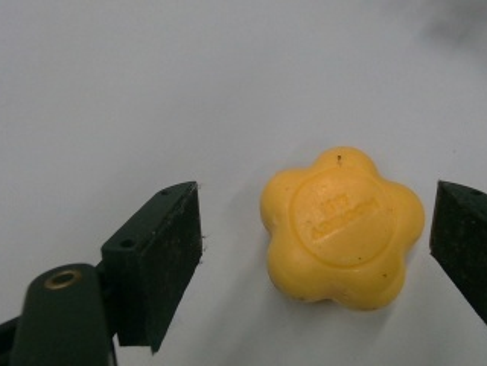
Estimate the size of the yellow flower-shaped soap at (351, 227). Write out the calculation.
Real size ≈ 5.8 cm
Edges: (263, 214), (416, 238)
Apparent size = √((416 - 263)² + (238 - 214)²) = 155 px
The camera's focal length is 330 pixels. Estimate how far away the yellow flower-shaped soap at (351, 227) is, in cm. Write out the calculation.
Distance = focal length · real size / apparent size = 330 · 5.8 / 155 = 12.3 cm
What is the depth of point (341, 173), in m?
0.127
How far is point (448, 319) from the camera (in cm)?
13.5
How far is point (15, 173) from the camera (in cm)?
17.5
